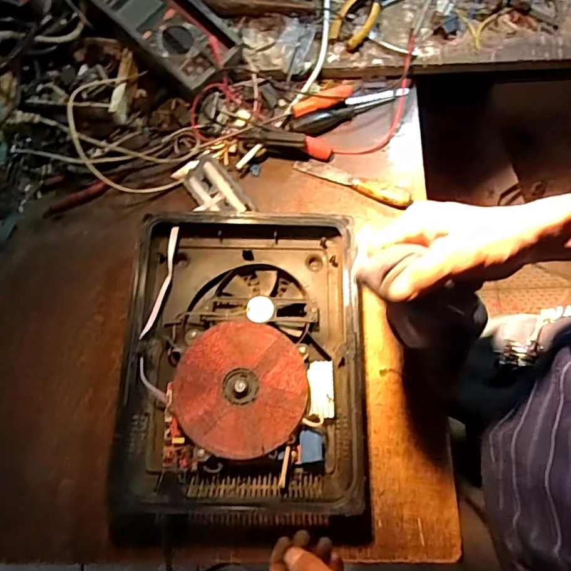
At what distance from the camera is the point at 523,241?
1.127 ft

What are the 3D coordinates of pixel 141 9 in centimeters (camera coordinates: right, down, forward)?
(-19.4, -37.3, 64.6)

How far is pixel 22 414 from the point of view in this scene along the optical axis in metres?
0.554

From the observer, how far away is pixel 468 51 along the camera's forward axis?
682mm

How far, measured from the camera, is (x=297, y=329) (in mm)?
575

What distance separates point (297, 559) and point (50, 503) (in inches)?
11.44

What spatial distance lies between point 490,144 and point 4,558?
1.443 metres

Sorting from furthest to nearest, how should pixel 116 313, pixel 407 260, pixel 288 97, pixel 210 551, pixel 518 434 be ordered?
pixel 288 97, pixel 116 313, pixel 210 551, pixel 518 434, pixel 407 260

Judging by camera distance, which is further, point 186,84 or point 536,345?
point 186,84

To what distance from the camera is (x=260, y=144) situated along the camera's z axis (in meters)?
0.644

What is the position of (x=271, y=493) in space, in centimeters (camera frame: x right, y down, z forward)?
(-1.5, 21.7, 50.2)

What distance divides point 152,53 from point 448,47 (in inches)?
16.18

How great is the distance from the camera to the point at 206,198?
630 mm

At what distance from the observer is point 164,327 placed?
572mm

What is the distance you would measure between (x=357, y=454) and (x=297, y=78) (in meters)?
0.518

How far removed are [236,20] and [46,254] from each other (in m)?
0.426

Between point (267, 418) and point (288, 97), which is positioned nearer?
point (267, 418)

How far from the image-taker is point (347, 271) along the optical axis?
0.585 metres

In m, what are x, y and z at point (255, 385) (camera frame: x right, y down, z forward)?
(-0.034, 0.110, 0.529)

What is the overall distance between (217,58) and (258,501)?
21.50 inches

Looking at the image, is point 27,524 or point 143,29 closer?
point 27,524

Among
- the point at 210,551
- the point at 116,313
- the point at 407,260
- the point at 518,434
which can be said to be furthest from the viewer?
the point at 116,313

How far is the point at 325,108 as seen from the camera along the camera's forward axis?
2.157 ft
